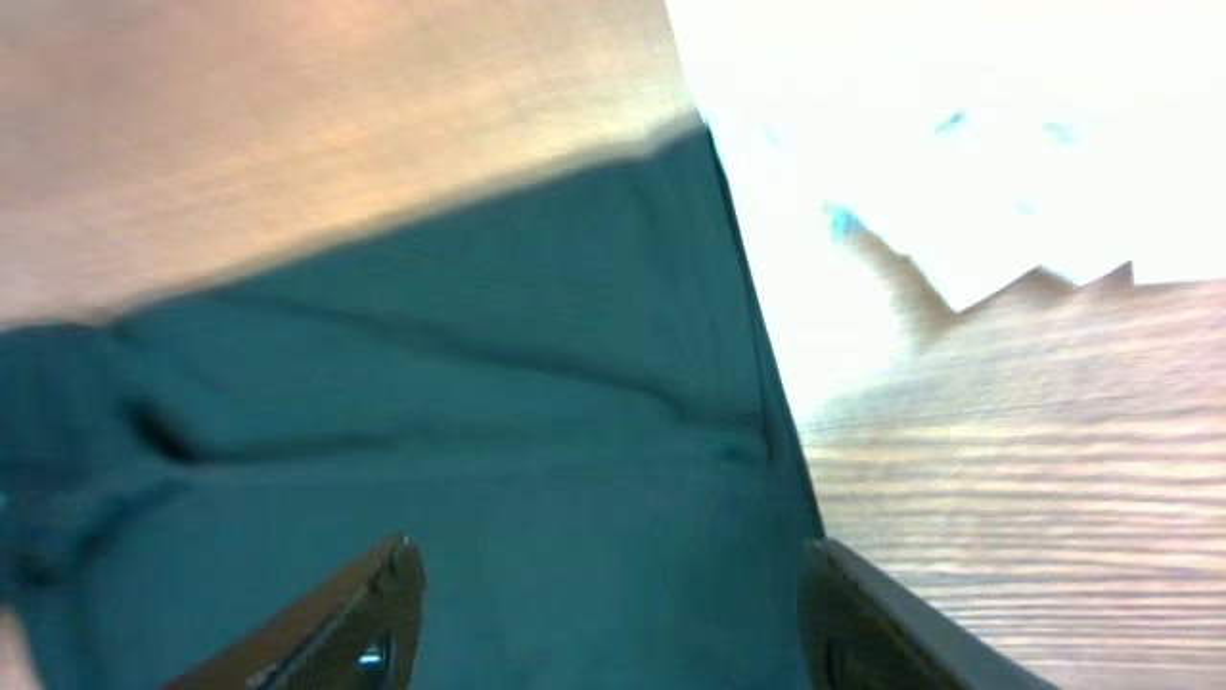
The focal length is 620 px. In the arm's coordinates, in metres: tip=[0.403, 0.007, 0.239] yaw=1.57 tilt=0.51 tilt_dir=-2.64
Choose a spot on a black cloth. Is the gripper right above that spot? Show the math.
Black cloth: at (483, 384)
Spot straight below the gripper: (732, 415)
Gap right in the image ≈ -0.148 m
Gap up in the image ≈ 0.014 m
Image right, in the arm's axes = (cos(yaw), sin(yaw)) = (cos(1.57), sin(1.57)) = (0.001, 1.000)
Image up, in the arm's axes = (-sin(yaw), cos(yaw)) = (-1.000, 0.001)
Move = gap right * image right + gap up * image up = -0.148 * (0.001, 1.000) + 0.014 * (-1.000, 0.001) = (-0.014, -0.148) m
Target = tip + move = (0.403, 0.007) + (-0.014, -0.148) = (0.389, -0.141) m
Distance to move = sqrt((-0.014)^2 + (-0.148)^2) = 0.149 m
Lined up (within 0.02 m)? 0.149 >= 0.02, so no
